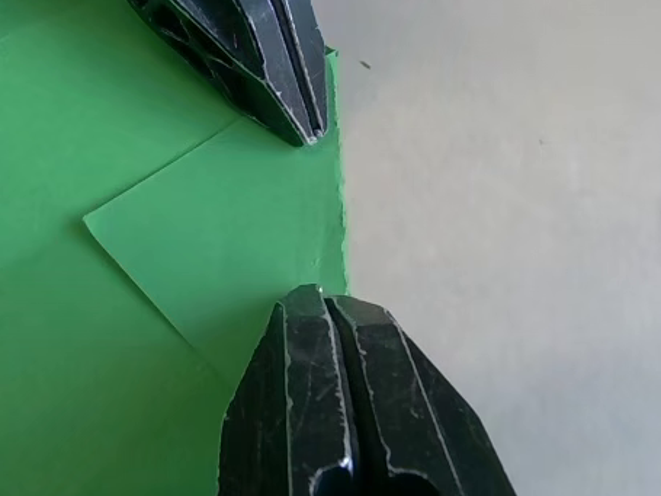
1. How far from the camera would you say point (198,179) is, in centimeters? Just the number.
10.8
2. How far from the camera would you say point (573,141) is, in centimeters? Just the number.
13.7
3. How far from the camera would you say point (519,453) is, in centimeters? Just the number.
9.9
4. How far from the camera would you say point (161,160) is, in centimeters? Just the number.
10.8
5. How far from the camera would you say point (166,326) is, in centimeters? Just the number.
9.5
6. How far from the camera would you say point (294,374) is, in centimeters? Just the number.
6.9
